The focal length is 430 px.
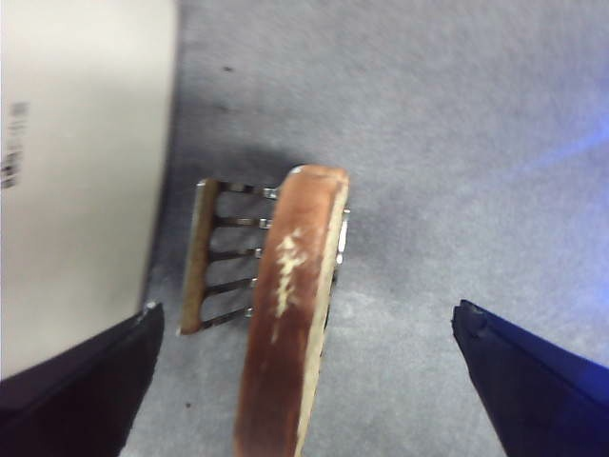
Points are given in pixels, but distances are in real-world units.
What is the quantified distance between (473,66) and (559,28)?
1.83 inches

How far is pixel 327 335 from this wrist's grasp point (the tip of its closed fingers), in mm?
136

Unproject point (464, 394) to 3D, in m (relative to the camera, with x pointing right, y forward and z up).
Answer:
(0.088, 0.251, -0.096)

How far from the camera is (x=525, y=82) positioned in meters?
0.236

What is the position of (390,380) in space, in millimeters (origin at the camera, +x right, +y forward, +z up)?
(16, 85, -30)

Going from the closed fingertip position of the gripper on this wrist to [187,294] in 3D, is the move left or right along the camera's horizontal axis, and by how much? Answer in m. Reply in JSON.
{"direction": "left", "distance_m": 0.063}

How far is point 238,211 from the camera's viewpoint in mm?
276

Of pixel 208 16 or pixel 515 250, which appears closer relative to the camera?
pixel 515 250

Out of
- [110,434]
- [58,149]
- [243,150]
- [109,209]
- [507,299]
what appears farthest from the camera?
[243,150]

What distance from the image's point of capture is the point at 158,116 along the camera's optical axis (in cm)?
25.2

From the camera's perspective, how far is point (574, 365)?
7.8cm

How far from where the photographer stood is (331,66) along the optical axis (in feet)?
0.855

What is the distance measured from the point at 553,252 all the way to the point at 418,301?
0.077 m

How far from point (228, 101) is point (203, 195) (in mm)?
80

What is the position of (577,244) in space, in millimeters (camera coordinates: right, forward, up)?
(143, 235, -8)

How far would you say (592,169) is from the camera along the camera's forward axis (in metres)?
0.231

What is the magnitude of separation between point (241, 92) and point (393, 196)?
11.6 centimetres

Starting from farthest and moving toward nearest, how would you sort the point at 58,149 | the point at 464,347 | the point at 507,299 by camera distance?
1. the point at 507,299
2. the point at 58,149
3. the point at 464,347

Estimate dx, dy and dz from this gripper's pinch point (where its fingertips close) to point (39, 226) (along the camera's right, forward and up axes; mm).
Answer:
(-114, 50, 28)

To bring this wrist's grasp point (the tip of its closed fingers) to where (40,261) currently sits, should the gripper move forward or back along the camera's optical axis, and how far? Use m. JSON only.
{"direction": "forward", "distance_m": 0.055}

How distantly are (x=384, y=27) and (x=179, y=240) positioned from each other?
0.184 m

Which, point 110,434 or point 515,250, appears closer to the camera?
point 110,434

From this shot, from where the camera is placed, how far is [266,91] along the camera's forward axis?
270mm

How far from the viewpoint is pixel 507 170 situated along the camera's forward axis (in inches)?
9.45

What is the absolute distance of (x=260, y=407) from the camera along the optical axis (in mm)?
88

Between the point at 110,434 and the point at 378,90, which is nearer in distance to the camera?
the point at 110,434

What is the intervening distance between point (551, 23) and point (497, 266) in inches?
5.27
